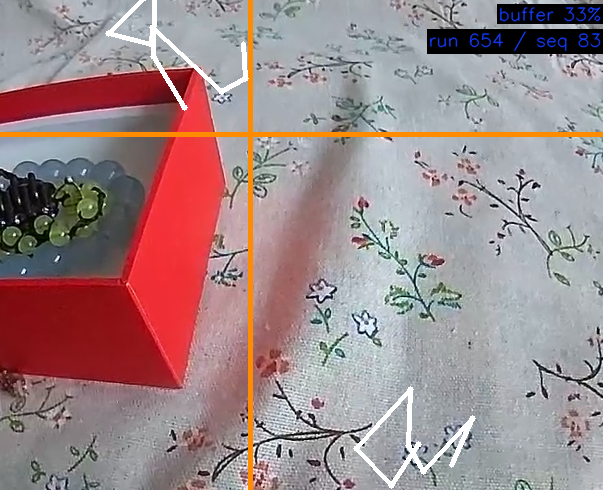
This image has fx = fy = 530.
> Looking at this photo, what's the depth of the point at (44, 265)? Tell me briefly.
14.0 cm.
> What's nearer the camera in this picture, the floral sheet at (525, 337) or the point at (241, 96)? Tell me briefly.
Going with the floral sheet at (525, 337).
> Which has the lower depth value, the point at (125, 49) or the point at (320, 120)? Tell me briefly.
The point at (320, 120) is closest.
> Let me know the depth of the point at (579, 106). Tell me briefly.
About 27.4 cm from the camera.
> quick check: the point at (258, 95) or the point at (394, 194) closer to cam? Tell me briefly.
The point at (394, 194), I think.
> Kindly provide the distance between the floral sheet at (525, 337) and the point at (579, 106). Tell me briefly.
I get 17.4 cm.
